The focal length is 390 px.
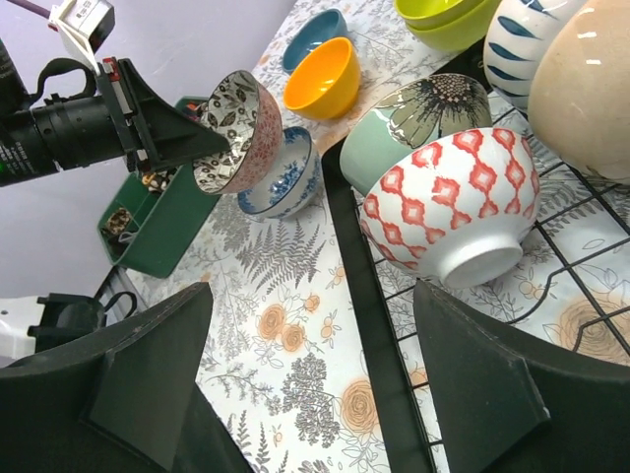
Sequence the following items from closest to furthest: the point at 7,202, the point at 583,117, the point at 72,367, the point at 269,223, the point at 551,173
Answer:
the point at 72,367
the point at 583,117
the point at 551,173
the point at 269,223
the point at 7,202

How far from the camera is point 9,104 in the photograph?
0.295m

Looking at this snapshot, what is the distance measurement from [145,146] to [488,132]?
0.284 meters

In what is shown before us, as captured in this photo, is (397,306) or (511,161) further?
(397,306)

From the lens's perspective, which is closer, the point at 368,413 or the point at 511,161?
the point at 511,161

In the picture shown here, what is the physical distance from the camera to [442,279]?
0.754 ft

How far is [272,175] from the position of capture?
1.621 ft

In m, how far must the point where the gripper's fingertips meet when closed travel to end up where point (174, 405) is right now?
0.062

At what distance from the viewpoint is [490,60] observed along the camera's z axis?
10.29 inches

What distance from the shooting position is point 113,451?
3.07 inches

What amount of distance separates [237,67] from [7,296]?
2.078 ft

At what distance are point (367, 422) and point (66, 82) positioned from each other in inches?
28.50

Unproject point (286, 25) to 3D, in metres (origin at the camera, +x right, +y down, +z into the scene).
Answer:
(-0.059, -0.449, 0.800)

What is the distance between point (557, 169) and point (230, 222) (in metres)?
0.423

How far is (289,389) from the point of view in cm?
36.1

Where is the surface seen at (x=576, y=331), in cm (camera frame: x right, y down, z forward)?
(16.1, 5.6, 23.5)

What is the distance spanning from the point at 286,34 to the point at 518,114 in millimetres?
585

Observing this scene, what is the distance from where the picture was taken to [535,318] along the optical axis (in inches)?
9.98

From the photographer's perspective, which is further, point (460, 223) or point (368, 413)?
point (368, 413)

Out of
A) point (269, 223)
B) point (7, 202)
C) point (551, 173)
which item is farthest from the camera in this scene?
point (7, 202)

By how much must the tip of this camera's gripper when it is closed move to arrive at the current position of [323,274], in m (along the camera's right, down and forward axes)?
(0.010, 0.015, 0.250)

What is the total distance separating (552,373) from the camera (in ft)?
0.209

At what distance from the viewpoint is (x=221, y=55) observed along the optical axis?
80.5 cm

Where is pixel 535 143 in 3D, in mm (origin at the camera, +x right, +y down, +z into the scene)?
(178, -79, 309)

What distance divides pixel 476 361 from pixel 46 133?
366 millimetres

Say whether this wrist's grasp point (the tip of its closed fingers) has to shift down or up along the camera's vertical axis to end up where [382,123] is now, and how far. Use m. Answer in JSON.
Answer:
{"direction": "up", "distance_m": 0.096}

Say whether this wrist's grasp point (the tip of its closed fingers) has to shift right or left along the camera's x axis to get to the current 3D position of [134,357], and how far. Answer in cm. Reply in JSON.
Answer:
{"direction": "left", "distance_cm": 3.9}
